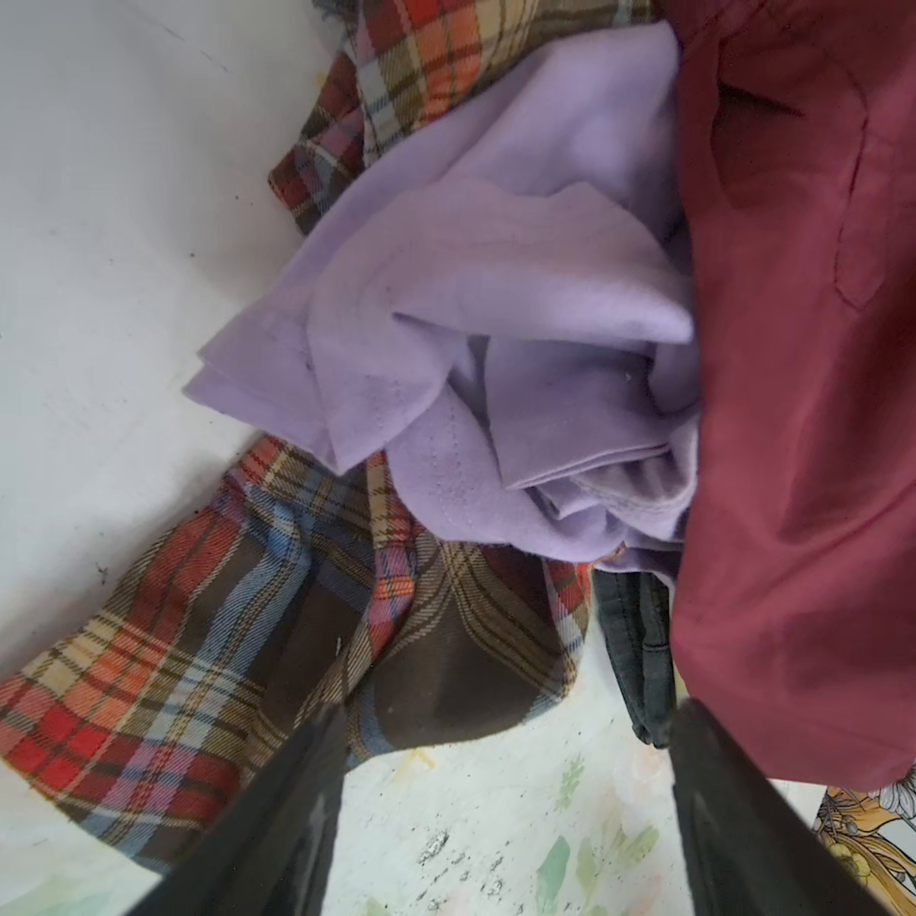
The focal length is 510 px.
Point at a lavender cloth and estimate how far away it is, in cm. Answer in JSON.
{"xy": [471, 326], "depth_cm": 11.5}
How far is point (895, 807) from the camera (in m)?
0.797
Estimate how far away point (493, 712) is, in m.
0.152
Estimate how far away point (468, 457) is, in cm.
13.8
